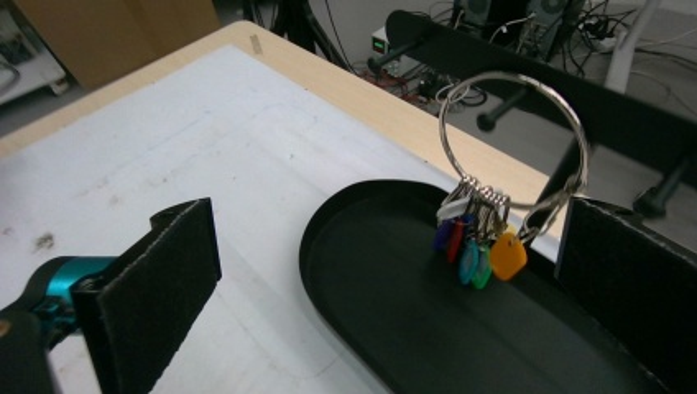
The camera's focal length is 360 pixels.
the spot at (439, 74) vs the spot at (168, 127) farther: The spot at (439, 74).
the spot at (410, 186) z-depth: 33.2 centimetres.
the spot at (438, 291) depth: 29.6 centimetres.
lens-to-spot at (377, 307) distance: 29.2 centimetres.
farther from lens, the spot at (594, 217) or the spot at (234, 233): The spot at (234, 233).
